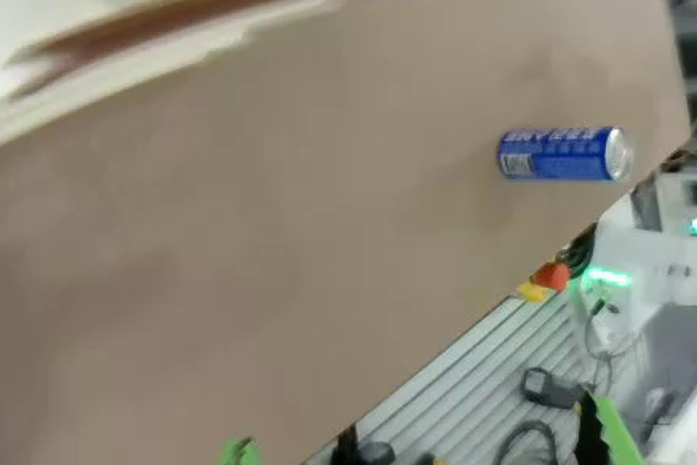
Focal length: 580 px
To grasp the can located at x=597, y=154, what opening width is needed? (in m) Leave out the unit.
0.050
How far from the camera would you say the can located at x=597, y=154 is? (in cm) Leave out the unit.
49.7
